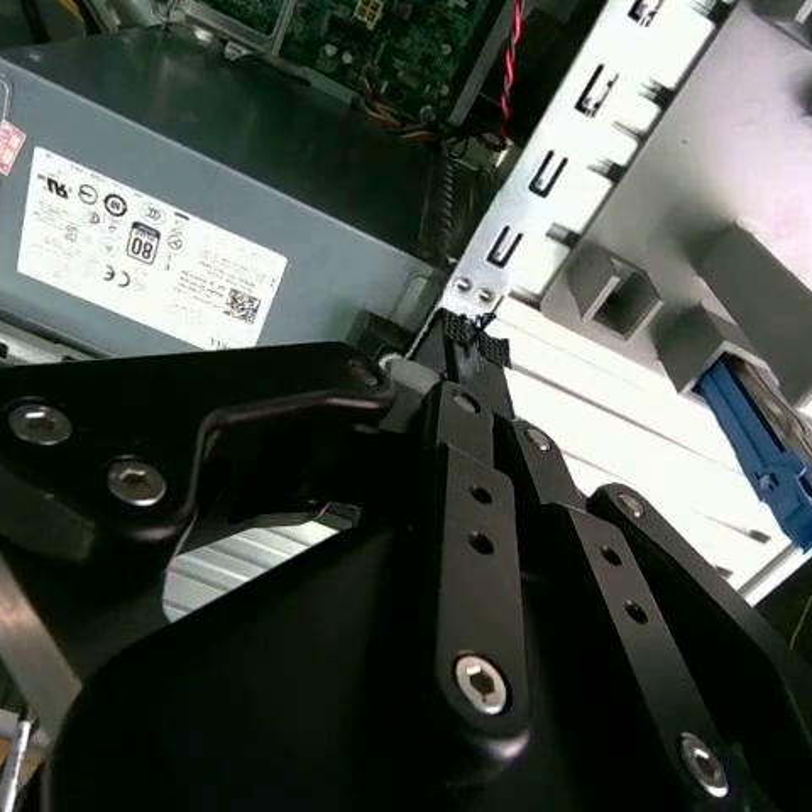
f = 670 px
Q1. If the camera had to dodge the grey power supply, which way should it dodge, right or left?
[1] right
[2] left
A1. 1

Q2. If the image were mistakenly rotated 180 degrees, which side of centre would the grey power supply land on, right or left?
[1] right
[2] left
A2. 1

